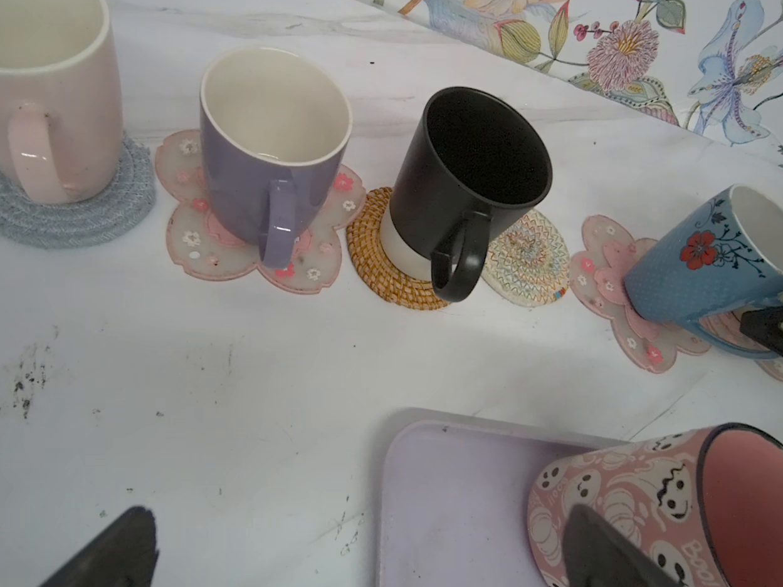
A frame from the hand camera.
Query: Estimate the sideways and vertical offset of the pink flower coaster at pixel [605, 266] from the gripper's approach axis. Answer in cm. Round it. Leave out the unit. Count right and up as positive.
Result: (24, -7)
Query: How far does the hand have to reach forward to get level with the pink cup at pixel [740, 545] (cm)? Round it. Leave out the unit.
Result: 8
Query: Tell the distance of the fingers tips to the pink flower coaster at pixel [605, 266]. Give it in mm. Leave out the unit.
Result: 398
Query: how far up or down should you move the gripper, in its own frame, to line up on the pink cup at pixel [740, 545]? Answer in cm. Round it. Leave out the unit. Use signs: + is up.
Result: -12
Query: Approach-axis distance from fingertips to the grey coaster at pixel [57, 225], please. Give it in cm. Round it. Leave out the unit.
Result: 19
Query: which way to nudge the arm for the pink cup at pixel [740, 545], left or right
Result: right
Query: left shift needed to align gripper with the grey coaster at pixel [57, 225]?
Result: Yes.
